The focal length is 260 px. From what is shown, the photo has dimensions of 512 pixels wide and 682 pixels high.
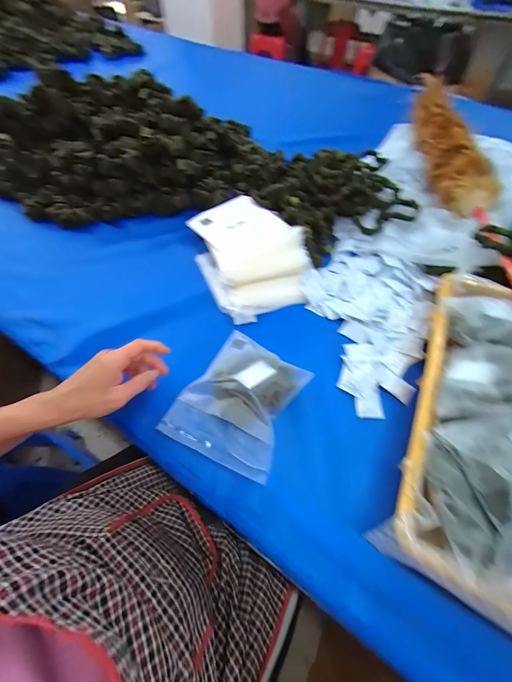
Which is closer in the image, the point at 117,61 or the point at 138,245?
the point at 138,245

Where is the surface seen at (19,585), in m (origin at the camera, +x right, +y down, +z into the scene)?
(-0.170, 0.176, 0.189)

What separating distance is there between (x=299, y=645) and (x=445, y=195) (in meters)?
1.26

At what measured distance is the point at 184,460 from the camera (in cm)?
32.4

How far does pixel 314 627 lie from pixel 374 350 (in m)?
0.94

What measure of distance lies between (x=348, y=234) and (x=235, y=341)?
350 millimetres

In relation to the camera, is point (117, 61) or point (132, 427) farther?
point (117, 61)

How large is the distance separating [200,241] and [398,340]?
40.7 centimetres

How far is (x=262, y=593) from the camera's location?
0.37m

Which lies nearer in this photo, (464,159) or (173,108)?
(464,159)

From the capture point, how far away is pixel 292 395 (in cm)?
34.8

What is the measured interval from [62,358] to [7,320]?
0.12 meters

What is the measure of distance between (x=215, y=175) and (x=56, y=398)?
1.942ft

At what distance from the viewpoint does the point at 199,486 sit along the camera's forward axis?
12.37 inches

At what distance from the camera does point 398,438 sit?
1.100 ft

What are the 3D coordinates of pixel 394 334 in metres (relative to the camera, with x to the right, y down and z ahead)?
(0.216, -0.009, 0.411)

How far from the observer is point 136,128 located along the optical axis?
0.52 meters

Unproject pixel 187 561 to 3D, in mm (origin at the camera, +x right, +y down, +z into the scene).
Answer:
(-94, 302, 359)

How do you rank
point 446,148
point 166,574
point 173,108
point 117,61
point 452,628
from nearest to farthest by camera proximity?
point 452,628 → point 166,574 → point 446,148 → point 173,108 → point 117,61

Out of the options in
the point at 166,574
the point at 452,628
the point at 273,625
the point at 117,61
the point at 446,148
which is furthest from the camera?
the point at 117,61

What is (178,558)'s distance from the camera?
350 millimetres

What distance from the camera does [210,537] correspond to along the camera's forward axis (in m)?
0.43

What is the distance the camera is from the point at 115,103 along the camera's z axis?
0.56 meters
